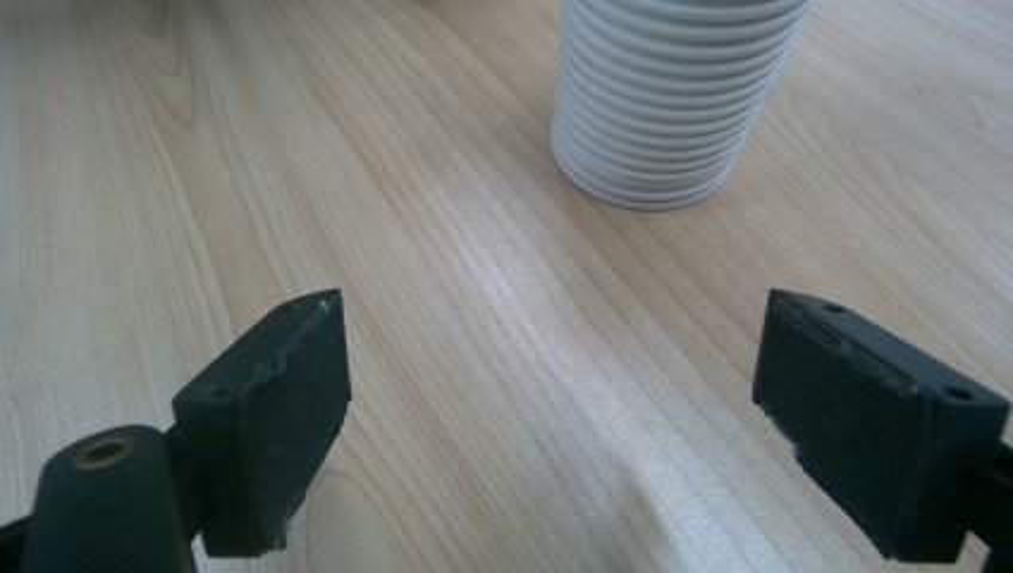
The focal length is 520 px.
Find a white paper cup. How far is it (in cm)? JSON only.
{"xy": [670, 63], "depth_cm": 14.3}
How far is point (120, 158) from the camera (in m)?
0.217
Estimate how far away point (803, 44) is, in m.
0.245
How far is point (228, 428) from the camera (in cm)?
6.3
